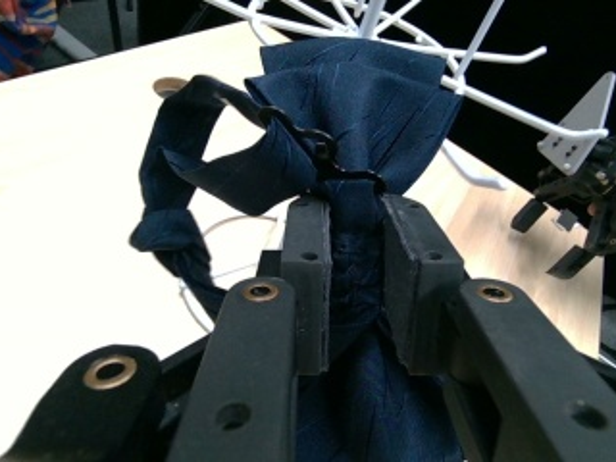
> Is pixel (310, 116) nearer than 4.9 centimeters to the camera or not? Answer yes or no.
No
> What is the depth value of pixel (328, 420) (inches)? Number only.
3.9
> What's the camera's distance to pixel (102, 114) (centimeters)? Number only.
40.9
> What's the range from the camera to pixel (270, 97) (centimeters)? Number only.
11.2
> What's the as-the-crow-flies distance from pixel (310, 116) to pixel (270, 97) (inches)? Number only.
0.5
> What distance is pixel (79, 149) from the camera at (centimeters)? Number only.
37.2
